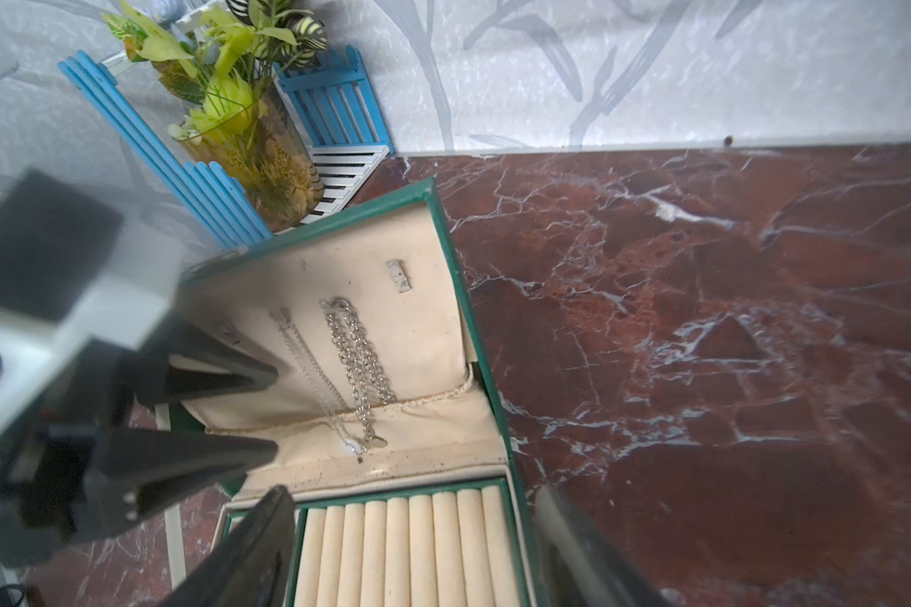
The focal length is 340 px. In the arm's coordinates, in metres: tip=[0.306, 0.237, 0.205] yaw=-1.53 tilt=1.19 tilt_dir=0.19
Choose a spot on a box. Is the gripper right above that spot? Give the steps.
Box: pixel (446, 453)
Spot straight below the gripper: (500, 559)
Error right in the image ≈ -0.022 m
Error up in the image ≈ 0.050 m
Image right, in the arm's axes = (cos(yaw), sin(yaw)) = (cos(-1.53), sin(-1.53)) = (0.041, -0.999)
Image up, in the arm's axes = (-sin(yaw), cos(yaw)) = (0.999, 0.041)
Move = error right × image right + error up × image up = -0.022 × (0.041, -0.999) + 0.050 × (0.999, 0.041) = (0.049, 0.024) m
Target = tip + move = (0.306, 0.237) + (0.049, 0.024) = (0.355, 0.261) m
Length of the move = √(0.049² + 0.024²) = 0.055 m
Lined up (within 0.02 m)? 0.055 ≥ 0.02, so no
